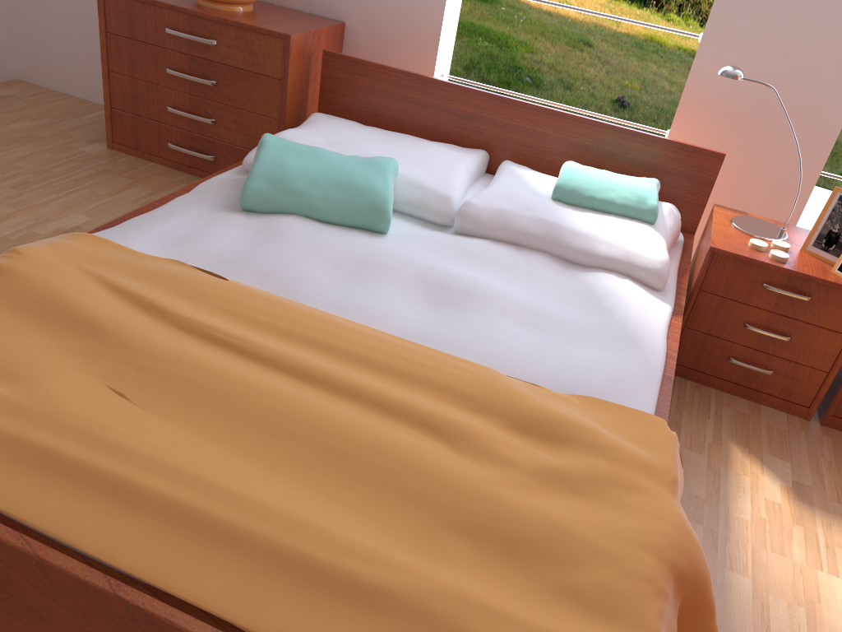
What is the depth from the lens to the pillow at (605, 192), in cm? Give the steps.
Edge pixels: (557, 178), (658, 202)
True size across the line of sight ≈ 32.0 cm
Size in pixels = √((658 - 557)² + (202 - 178)²) = 104 px
Focal length ≈ 730 px
Depth = focal length · true size / size in pixels = 730 · 32.0 / 104 = 224.6 cm
